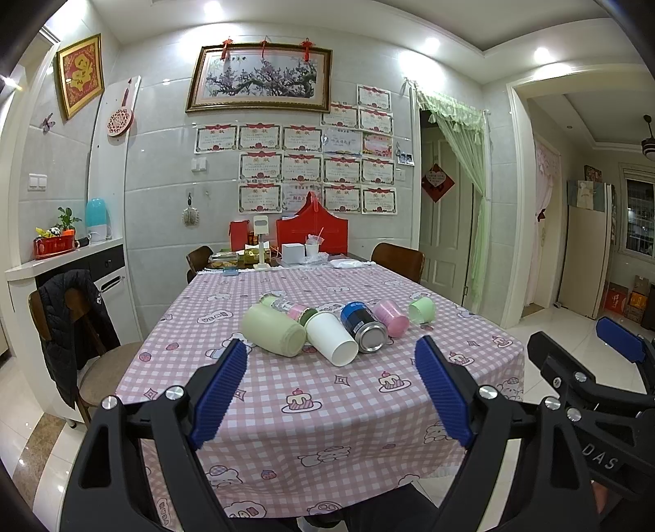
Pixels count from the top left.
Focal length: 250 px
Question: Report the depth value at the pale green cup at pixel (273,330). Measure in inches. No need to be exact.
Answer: 16in

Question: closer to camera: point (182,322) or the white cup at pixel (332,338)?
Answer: The white cup at pixel (332,338)

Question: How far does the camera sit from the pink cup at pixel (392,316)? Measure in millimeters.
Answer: 496mm

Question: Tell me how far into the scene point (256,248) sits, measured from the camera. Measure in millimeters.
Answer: 1215mm

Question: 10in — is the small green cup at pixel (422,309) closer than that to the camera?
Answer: No

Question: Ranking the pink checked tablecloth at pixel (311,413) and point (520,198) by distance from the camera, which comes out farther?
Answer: Point (520,198)

